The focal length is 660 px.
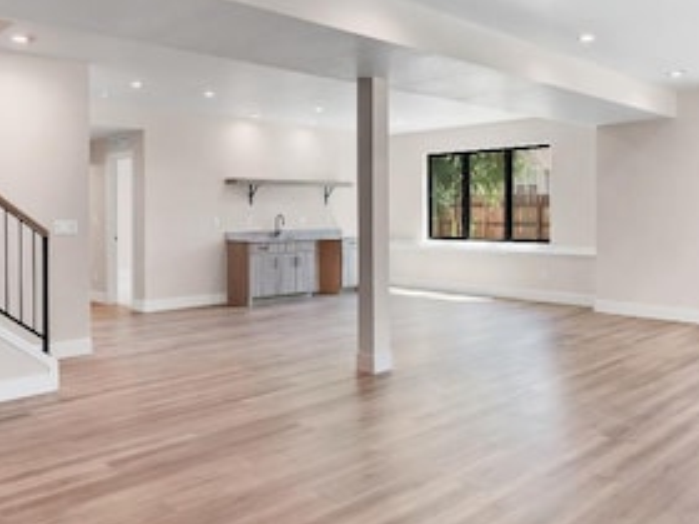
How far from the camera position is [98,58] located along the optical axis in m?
6.11

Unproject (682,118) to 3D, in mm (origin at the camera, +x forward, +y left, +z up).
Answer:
(7749, -4100, 1775)

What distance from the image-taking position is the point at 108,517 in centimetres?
302

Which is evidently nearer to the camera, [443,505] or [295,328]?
[443,505]

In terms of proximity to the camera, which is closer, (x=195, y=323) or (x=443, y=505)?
(x=443, y=505)

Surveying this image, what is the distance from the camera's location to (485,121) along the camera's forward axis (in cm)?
1003

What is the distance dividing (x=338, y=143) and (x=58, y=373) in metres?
7.06

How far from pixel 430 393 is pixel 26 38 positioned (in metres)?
4.36

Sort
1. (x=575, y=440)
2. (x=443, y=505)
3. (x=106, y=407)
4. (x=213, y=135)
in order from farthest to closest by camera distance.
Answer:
(x=213, y=135) > (x=106, y=407) > (x=575, y=440) > (x=443, y=505)

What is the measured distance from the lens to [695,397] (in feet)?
15.4

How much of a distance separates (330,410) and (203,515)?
1.62 meters

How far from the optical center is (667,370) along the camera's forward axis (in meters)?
5.52

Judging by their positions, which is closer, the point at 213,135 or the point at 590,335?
the point at 590,335

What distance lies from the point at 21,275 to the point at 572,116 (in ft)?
20.3

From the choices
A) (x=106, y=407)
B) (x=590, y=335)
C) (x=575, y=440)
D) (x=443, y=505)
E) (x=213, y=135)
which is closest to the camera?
(x=443, y=505)

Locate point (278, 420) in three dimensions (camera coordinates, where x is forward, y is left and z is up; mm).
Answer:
(4354, 447, -1010)

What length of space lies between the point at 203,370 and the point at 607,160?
5.85 meters

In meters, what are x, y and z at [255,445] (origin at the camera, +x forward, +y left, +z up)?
(3.89, 0.53, -1.04)

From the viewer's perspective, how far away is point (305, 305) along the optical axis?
31.7ft

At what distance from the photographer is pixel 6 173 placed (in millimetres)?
6006

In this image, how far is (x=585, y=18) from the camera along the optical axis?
483 cm

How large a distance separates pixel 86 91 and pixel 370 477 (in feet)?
15.9

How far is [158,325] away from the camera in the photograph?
809 cm
